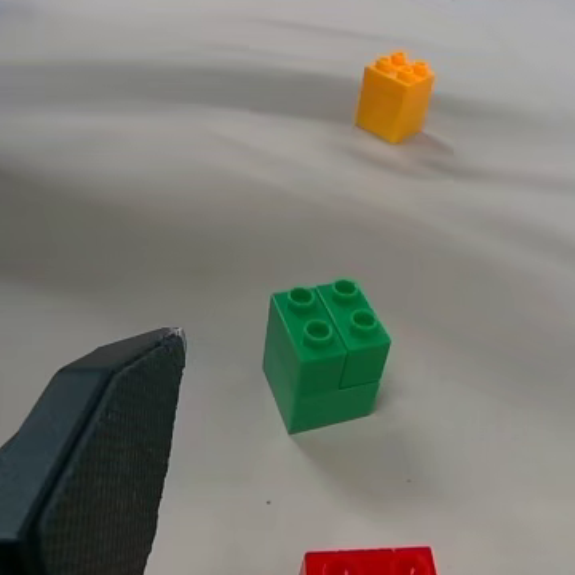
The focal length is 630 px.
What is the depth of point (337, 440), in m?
0.217
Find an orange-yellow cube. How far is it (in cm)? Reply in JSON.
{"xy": [395, 83], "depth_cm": 34.6}
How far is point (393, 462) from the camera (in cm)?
21.4
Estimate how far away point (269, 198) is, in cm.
31.0
